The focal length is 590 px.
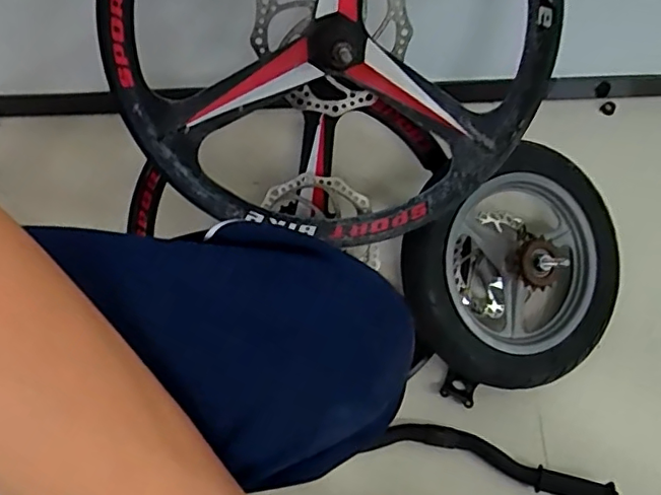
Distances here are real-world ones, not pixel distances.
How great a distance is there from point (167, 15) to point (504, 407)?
2.083ft

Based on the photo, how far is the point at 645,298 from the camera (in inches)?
29.96

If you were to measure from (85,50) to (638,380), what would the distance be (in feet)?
2.597

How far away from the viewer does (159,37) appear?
0.752m

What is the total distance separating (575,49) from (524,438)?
1.641 ft

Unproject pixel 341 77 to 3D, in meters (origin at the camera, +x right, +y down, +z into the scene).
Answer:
(0.011, -0.168, 0.589)

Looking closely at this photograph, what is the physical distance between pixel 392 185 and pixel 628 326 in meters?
0.363

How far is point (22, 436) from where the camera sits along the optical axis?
19.9 cm

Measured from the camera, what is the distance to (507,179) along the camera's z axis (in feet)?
2.354

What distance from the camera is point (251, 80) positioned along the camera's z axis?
567mm

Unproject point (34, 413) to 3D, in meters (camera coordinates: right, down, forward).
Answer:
(-0.099, 0.056, 0.199)

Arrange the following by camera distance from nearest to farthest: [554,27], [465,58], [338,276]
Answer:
[338,276] → [554,27] → [465,58]

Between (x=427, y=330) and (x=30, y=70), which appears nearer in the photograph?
(x=427, y=330)

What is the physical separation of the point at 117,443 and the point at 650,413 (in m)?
0.695

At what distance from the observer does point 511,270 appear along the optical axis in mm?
705

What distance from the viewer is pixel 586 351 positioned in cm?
72.8

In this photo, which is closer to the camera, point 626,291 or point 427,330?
point 427,330

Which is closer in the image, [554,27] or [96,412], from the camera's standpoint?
[96,412]

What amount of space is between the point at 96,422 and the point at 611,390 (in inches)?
27.22

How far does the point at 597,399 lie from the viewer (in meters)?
0.733

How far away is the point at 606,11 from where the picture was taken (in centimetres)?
68.2

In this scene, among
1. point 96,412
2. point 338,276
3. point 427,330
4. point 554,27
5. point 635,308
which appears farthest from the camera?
point 635,308

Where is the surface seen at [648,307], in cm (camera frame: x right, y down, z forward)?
(40.4, 7.7, 75.7)
